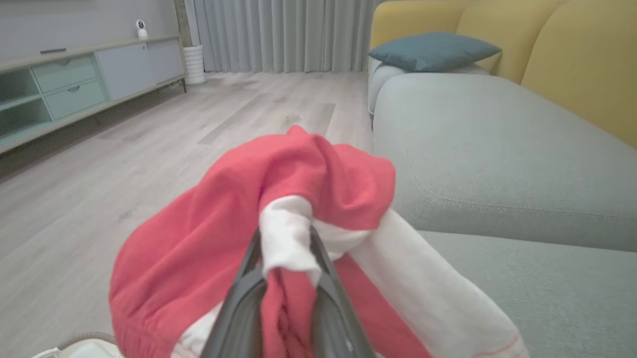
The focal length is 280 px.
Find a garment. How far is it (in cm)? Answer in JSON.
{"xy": [291, 182], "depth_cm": 9.5}
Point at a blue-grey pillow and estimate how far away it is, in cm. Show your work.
Pixel: (432, 52)
Edges: (369, 52), (500, 52)
Apparent size = 500 - 369 = 131 px
Actual size ≈ 63.7 cm
Depth = focal length * actual size / apparent size = 280 * 63.7 / 131 = 136.2 cm
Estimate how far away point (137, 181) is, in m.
1.30
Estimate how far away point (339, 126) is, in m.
1.79
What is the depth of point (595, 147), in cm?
58.3
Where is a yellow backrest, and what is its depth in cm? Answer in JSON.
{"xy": [592, 61], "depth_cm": 81.8}
